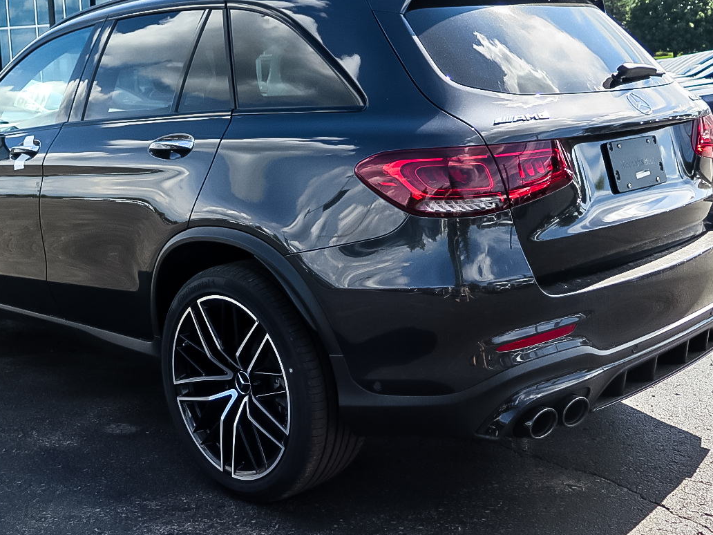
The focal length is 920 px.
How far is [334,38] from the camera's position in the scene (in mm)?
2902

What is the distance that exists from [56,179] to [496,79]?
1.91 metres

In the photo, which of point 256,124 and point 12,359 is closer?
point 256,124

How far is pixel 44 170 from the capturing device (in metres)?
3.78

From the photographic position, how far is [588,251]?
9.20ft

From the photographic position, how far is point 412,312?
2614 mm

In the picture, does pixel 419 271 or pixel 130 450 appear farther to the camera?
pixel 130 450

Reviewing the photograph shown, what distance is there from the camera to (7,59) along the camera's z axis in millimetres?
35669

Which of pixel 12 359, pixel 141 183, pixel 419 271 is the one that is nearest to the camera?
pixel 419 271

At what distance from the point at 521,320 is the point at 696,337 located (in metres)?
0.86

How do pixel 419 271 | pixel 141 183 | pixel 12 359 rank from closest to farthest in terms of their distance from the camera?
pixel 419 271 → pixel 141 183 → pixel 12 359

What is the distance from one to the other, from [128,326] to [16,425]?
2.53 feet

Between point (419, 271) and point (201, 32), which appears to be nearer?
point (419, 271)

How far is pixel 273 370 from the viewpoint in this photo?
9.76 feet

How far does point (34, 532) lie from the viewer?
9.62 feet

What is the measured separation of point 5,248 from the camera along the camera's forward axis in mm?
4122

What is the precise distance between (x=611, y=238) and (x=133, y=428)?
2.09m

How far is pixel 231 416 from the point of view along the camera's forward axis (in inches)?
124

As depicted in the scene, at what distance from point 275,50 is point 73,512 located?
1696 millimetres

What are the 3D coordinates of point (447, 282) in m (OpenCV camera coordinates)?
(0.25, 0.04, 2.57)

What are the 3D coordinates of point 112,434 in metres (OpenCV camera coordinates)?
(-1.00, 0.69, 3.75)

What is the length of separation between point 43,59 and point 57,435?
5.60 feet

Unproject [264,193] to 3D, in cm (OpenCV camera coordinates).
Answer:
(-29, -23, 288)
